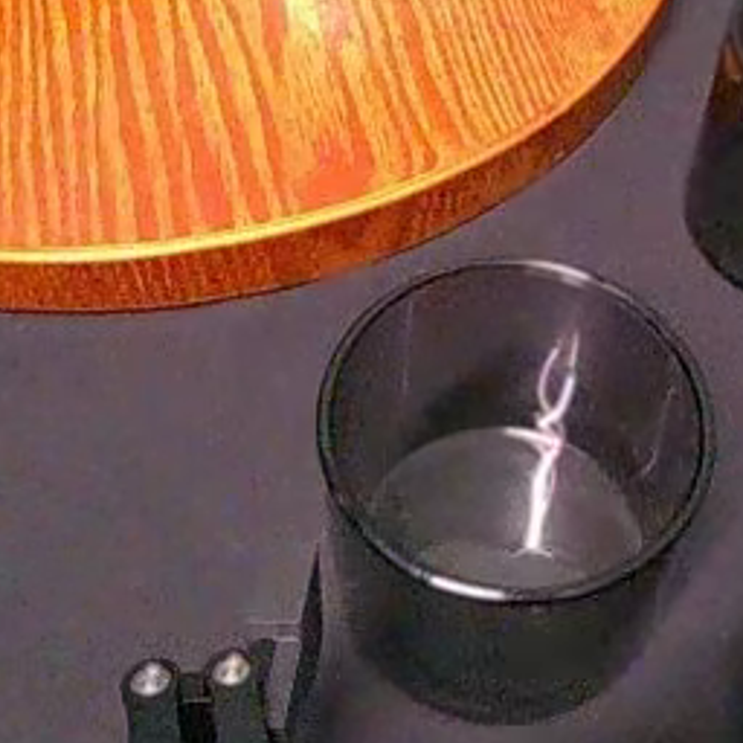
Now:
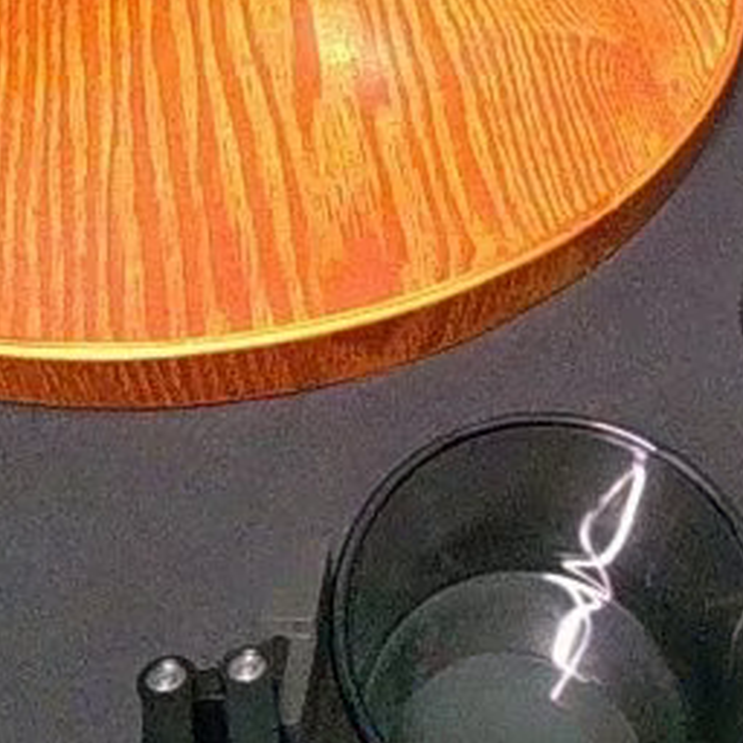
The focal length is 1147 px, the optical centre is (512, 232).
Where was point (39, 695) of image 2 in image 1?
[59, 551]
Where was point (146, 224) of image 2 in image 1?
[132, 151]
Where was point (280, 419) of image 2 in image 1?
[264, 312]
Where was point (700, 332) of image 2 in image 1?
[646, 221]
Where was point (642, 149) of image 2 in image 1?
[586, 63]
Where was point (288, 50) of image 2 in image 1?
out of view
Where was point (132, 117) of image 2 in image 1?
[113, 60]
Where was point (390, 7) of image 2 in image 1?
out of view
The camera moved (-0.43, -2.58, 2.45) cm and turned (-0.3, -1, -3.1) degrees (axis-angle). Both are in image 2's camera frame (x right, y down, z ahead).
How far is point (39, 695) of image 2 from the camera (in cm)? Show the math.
Same point in image 1: (59, 551)
Lens distortion: small
Without the rotation = (59, 551) rotated by (0.3, 1, 3.1) degrees = (66, 518)
Parallax in y = 518 - 695 = -177 px
Pixels from centre = 518 - 232 = 286 px
Depth = (focal length * move down - pixels from centre * move ahead) / parallax = (1147 * (-2.58) - 286 * 2.45) / (-177) = (-2959.26 - 700.7) / (-177) = -3659.96 / (-177) = 20.7 cm
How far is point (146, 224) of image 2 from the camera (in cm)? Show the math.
Same point in image 1: (132, 151)
Lens distortion: small
Without the rotation = (132, 151) rotated by (0.3, 1, 3.1) degrees = (159, 126)
Parallax in y = 126 - 224 = -98 px
Pixels from centre = 126 - 232 = -106 px
Depth = (focal length * move down - pixels from centre * move ahead) / parallax = (1147 * (-2.58) - (-106) * 2.45) / (-98) = (-2959.26 - (-259.7)) / (-98) = -2699.56 / (-98) = 27.5 cm
